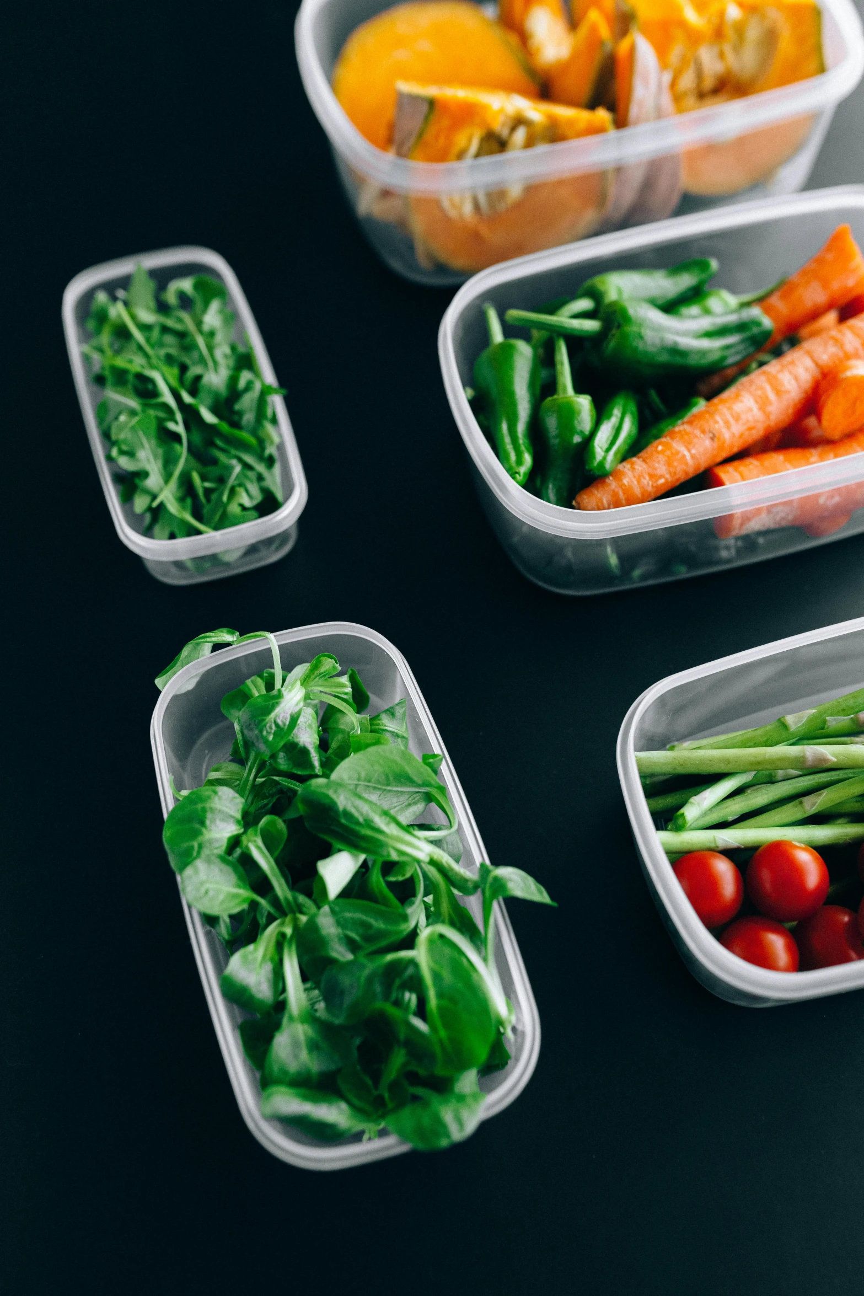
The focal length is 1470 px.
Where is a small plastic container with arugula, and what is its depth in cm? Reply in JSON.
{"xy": [183, 413], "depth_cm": 53.7}
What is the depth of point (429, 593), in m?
0.547
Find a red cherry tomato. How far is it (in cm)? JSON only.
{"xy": [787, 880], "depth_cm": 46.0}
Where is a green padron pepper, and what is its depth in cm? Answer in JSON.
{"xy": [508, 395], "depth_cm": 52.5}
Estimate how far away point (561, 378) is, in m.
0.533
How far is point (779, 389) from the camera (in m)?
0.537
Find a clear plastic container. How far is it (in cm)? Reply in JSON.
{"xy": [189, 765], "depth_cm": 50.2}
